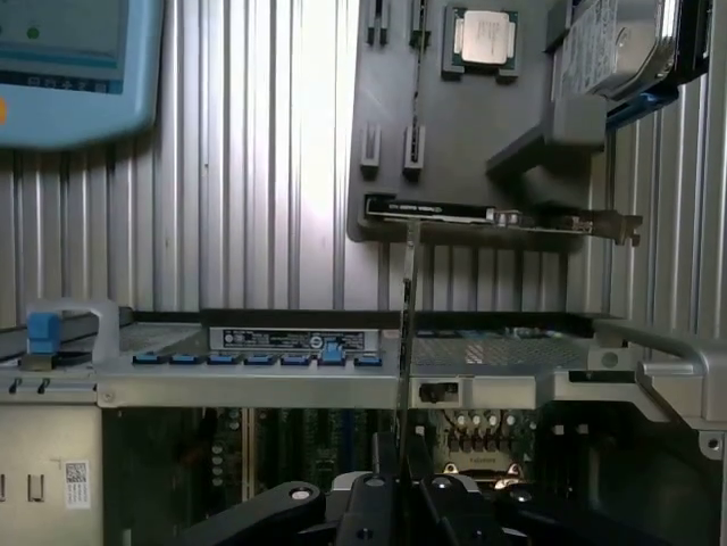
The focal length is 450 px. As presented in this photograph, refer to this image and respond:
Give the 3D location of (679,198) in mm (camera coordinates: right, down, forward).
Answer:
(288, -73, 402)

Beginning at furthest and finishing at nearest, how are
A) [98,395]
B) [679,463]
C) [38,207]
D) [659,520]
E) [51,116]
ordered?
[38,207] → [51,116] → [659,520] → [679,463] → [98,395]

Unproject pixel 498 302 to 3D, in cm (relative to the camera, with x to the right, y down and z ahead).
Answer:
(12.2, 2.1, 40.1)

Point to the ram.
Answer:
[406, 308]

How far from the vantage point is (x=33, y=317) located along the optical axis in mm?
232

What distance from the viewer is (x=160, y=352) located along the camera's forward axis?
0.286 m

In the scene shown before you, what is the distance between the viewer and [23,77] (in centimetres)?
35.0

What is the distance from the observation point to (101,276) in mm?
391

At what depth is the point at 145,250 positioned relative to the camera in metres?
0.391

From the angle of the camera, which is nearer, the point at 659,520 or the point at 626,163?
the point at 659,520

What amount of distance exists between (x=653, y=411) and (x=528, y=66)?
0.288 m

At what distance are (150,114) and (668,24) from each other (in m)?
0.354

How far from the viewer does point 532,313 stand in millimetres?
388

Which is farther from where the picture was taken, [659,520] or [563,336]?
[563,336]

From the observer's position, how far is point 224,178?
390mm

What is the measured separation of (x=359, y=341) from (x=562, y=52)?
286mm

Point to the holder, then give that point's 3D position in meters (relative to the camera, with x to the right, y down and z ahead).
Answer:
(453, 125), at (0.078, -0.130, 0.381)

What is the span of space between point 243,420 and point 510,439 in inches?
8.96

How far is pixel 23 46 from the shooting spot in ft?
1.148
